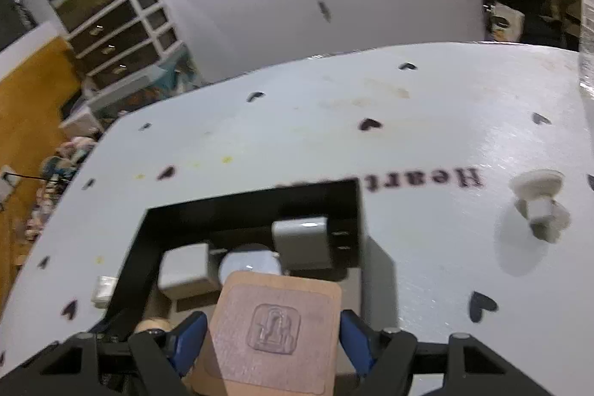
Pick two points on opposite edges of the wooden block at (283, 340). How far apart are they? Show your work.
Real span ~ 4.9 cm
Opposite edges: (209, 332), (336, 347)
Span in pixels = sqrt((336 - 209)**2 + (347 - 332)**2) = 128 px
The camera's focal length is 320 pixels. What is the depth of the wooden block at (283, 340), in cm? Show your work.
Depth = focal length * real span / span in pixels = 320 * 4.9 / 128 = 12.2 cm
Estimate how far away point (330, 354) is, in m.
0.11
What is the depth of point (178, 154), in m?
0.46
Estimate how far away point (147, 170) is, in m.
0.47
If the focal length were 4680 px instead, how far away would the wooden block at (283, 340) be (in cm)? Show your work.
Depth = focal length * real span / span in pixels = 4680 * 4.9 / 128 = 179.2 cm
